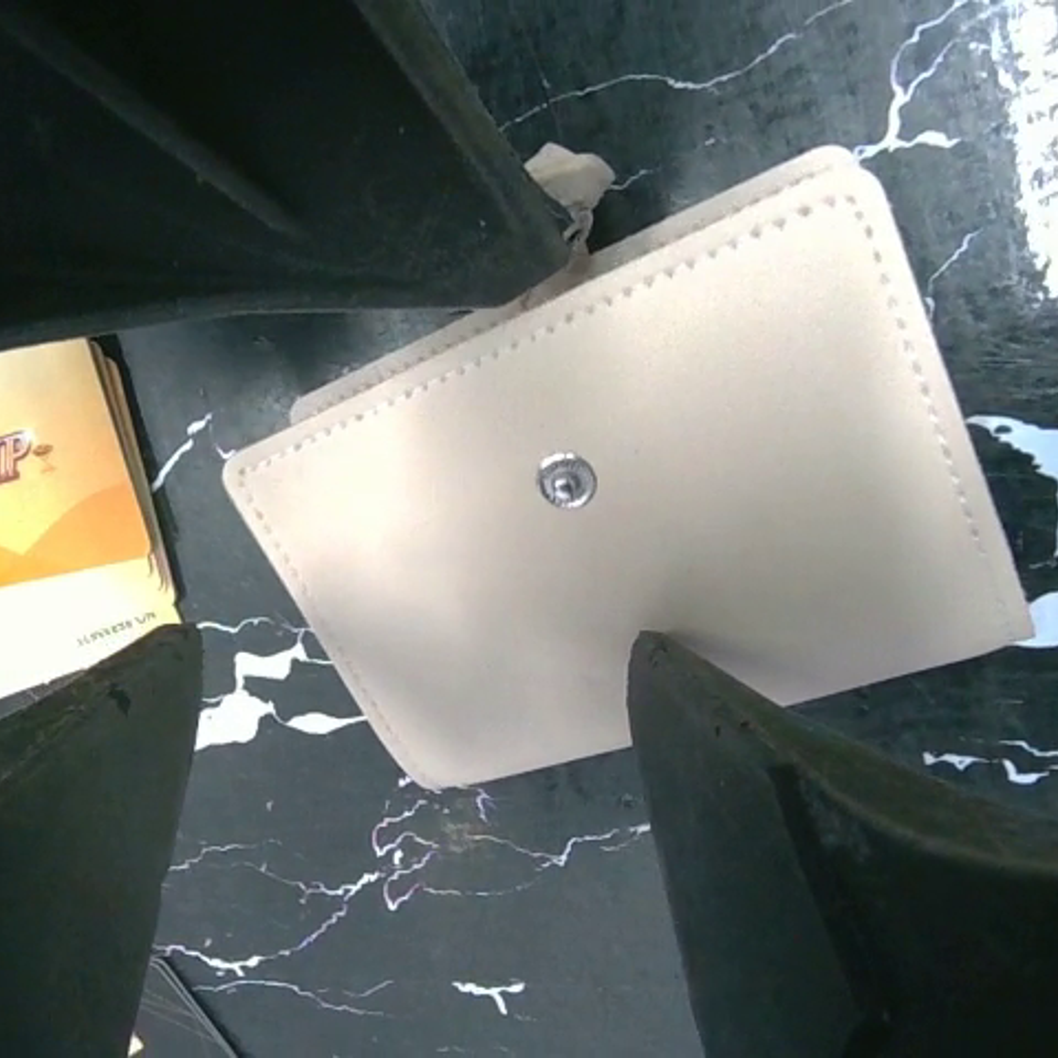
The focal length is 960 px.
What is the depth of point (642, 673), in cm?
13.9
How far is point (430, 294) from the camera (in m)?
0.119
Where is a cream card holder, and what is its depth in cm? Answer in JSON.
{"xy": [657, 452], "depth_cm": 13.3}
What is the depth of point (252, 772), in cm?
21.1
